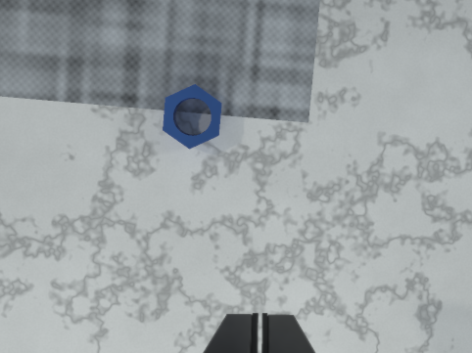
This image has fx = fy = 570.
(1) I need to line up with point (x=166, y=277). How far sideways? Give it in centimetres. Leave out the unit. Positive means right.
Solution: -3.4
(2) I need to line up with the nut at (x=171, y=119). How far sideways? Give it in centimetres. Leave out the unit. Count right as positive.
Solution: -3.1
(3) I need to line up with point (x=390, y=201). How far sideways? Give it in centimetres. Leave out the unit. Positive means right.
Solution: 4.8
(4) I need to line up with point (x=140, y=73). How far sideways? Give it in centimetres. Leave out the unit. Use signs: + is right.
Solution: -4.3
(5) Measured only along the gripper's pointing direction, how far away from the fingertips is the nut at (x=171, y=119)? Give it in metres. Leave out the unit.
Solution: 0.083
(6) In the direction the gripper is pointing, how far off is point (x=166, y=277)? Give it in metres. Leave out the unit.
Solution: 0.071
